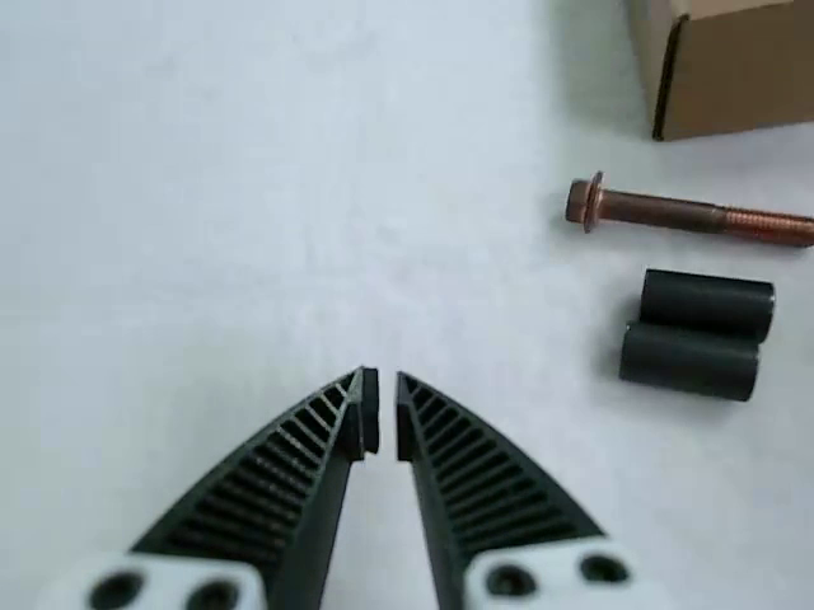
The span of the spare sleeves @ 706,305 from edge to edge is 1.5 centimetres.
